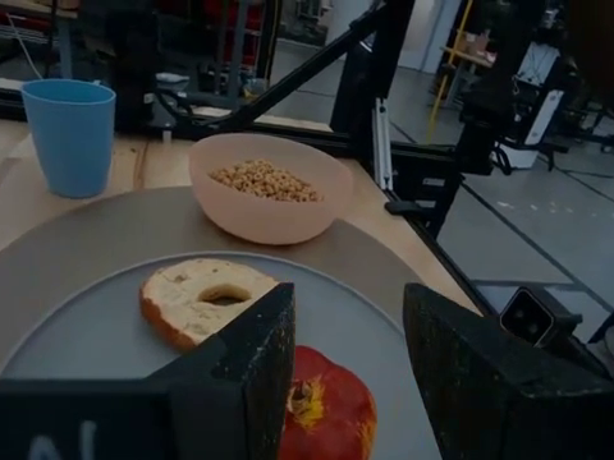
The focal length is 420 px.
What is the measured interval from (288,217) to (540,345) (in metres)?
0.241

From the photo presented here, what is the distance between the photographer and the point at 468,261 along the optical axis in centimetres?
238.2

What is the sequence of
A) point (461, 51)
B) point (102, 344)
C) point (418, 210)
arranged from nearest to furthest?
point (102, 344)
point (418, 210)
point (461, 51)

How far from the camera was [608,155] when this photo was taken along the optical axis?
5.365 meters

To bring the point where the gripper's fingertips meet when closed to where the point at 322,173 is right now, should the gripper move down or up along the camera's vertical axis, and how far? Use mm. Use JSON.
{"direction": "up", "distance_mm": 90}

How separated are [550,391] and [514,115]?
809mm

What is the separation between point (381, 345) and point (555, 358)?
0.864 ft

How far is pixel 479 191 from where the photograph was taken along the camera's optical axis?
345.8 cm

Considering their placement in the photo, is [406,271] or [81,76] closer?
[406,271]

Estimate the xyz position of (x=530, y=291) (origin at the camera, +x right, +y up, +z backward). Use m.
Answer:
(0.194, -0.054, -0.351)

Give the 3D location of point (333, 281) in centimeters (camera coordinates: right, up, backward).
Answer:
(2.3, -4.6, -36.5)

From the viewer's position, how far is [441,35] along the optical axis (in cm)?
478.7

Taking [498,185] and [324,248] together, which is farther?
[498,185]

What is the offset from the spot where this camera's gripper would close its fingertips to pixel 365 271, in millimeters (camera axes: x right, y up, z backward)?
(46, -22, -309)

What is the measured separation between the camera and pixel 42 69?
9.849ft

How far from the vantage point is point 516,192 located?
3629 millimetres

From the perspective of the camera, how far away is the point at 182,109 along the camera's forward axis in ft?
2.145

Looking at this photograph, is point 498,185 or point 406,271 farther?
point 498,185

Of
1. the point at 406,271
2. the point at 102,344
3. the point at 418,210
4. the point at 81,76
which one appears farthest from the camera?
the point at 81,76

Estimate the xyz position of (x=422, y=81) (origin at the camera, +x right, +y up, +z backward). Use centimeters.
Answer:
(145.6, 187.0, -516.2)

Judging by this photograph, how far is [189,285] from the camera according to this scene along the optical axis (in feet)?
1.027

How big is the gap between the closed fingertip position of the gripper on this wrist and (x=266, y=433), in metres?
0.045

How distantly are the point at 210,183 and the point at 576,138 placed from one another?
5974 mm

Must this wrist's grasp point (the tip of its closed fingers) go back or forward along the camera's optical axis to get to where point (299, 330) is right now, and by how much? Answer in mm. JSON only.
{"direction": "forward", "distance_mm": 208}

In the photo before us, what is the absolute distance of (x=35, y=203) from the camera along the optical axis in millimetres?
408

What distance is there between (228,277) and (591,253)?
129.37 inches

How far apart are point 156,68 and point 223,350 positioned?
23.77 inches
